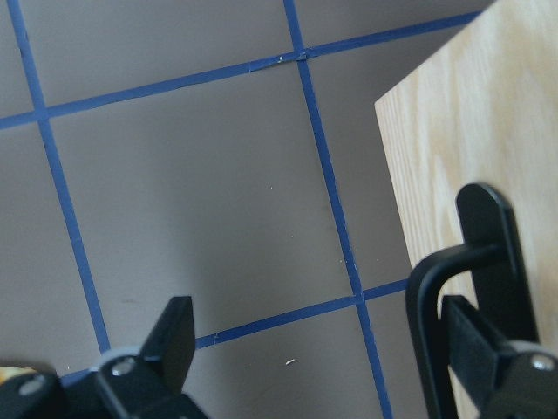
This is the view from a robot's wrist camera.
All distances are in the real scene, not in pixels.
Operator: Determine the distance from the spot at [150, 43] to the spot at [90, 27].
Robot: ~5.4 cm
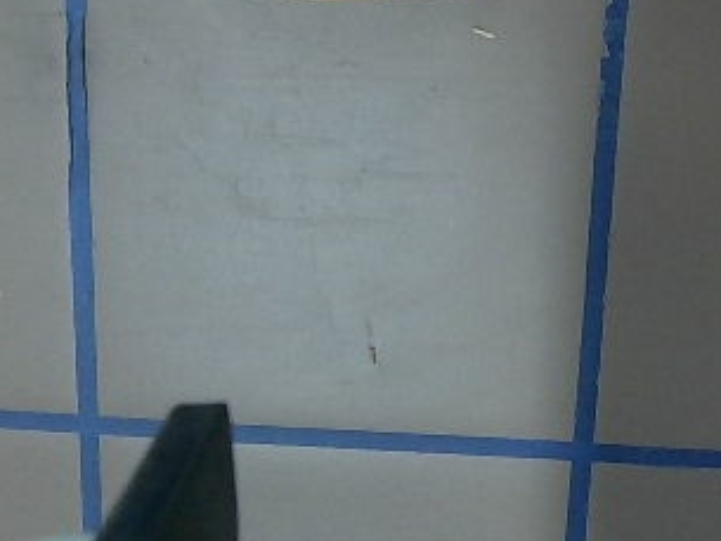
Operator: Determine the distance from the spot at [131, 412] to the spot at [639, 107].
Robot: ~28.3 cm
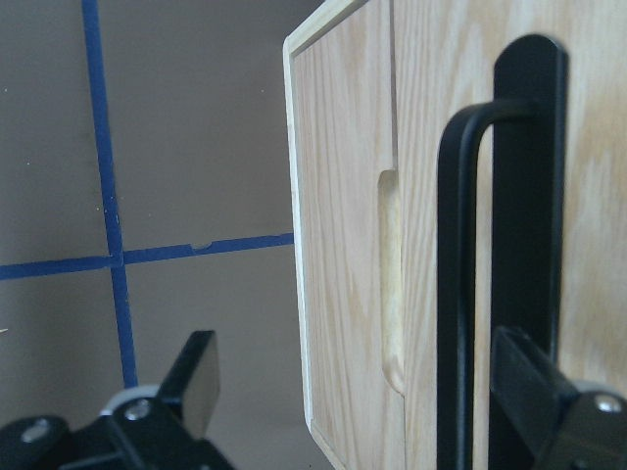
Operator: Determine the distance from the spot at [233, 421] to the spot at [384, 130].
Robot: ~27.8 cm
